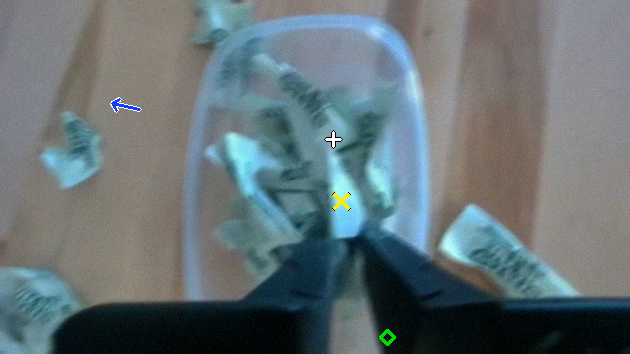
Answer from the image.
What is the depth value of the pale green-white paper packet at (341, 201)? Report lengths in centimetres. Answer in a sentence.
The depth is 10.4 centimeters.

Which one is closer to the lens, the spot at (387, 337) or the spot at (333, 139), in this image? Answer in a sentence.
It looks like the spot at (387, 337) is nearer.

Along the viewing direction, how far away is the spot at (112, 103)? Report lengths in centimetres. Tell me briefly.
Estimated at 20.7 centimeters.

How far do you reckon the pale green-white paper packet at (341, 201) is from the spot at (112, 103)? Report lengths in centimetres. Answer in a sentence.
I get 18.5 centimeters.

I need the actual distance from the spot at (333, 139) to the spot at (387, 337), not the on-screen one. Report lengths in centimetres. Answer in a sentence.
My estimate is 9.0 centimeters.

